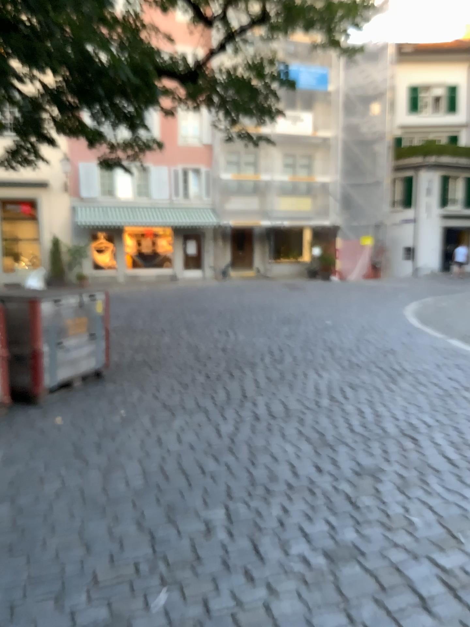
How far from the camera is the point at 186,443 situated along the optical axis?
390 cm

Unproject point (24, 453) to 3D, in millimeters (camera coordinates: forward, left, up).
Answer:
(3676, 1467, -1025)

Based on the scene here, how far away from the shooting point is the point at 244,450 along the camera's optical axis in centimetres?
375

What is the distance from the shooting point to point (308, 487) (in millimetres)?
3131

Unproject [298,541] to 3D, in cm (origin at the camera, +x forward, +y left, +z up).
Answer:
(253, -31, -113)

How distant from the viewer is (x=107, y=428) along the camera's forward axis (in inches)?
165

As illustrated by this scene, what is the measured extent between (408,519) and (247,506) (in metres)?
0.85

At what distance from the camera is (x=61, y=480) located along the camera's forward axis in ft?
10.7

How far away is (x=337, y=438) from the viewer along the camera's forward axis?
3965mm

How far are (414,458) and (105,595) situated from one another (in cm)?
225

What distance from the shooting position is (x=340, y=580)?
87.5 inches

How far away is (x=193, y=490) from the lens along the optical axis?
3121 mm

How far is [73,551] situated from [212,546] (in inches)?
25.9

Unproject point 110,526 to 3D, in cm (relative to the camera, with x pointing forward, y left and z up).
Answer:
(270, 64, -113)

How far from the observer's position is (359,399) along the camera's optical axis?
16.3 ft
